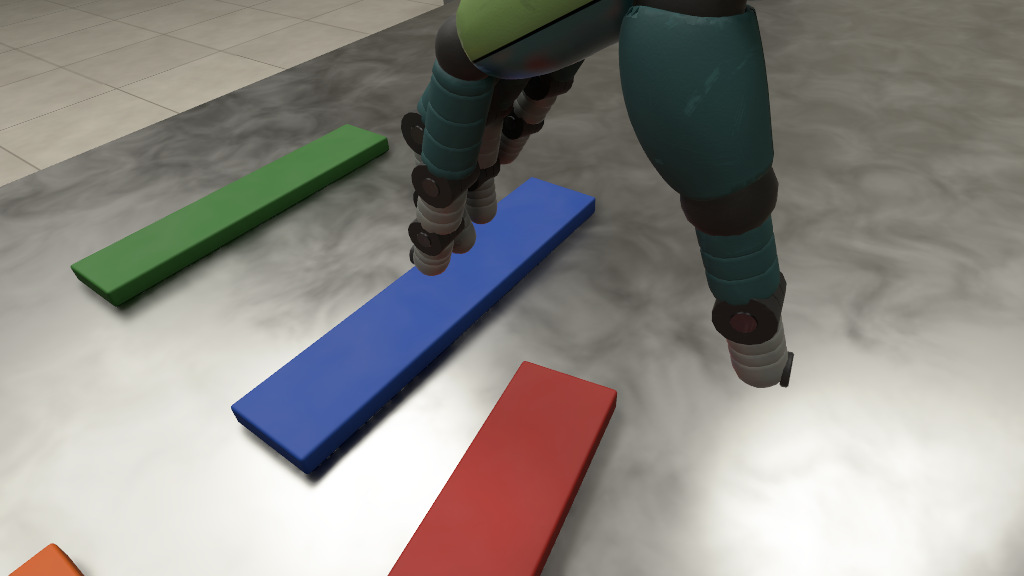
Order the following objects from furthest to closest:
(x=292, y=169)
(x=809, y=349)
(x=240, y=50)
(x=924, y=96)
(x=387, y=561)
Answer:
(x=240, y=50) > (x=924, y=96) > (x=292, y=169) > (x=809, y=349) > (x=387, y=561)

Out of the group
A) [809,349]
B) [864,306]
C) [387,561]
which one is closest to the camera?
[387,561]

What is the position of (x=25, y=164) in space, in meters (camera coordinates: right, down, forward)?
(-1.957, -0.497, 2.468)

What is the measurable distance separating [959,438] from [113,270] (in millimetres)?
517

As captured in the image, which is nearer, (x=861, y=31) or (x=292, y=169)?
(x=292, y=169)

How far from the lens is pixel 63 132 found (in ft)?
8.811

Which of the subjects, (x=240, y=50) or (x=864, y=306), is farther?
(x=240, y=50)

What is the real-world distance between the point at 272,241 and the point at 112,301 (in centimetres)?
11.1

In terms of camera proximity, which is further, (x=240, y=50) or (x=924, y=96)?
(x=240, y=50)

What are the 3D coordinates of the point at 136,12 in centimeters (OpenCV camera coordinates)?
(-250.8, -184.0, 409.8)

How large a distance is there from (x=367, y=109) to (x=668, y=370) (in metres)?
0.445

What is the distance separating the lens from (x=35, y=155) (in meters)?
2.526

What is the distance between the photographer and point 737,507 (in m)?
0.281

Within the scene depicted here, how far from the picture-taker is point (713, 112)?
4.86 inches

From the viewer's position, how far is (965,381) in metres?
0.329

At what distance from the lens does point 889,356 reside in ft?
1.134

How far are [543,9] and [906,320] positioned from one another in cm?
33.8

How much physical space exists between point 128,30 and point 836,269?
4.547 metres

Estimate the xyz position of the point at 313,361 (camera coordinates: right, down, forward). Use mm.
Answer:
(-112, 42, 347)

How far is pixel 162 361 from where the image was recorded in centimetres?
37.3

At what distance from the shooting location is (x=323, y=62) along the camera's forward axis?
2.473 ft

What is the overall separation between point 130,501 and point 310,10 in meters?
4.226

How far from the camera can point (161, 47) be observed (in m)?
3.509
